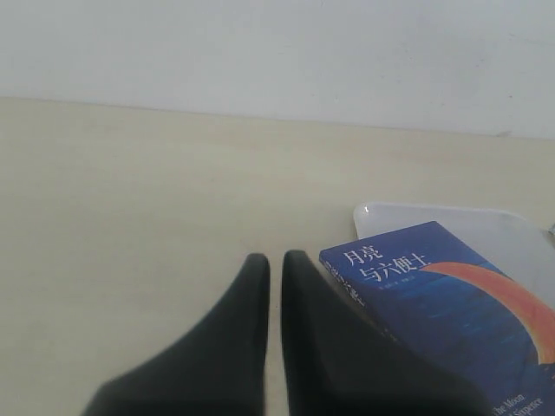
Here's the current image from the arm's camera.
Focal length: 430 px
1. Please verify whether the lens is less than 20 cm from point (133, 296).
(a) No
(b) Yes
a
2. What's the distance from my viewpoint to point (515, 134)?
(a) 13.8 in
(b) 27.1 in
b
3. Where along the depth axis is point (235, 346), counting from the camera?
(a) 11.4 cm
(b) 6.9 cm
b
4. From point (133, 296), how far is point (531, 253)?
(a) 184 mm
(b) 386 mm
b
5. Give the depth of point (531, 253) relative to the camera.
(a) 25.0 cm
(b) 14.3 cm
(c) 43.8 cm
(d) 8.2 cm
c
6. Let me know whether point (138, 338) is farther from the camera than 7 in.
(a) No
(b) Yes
b
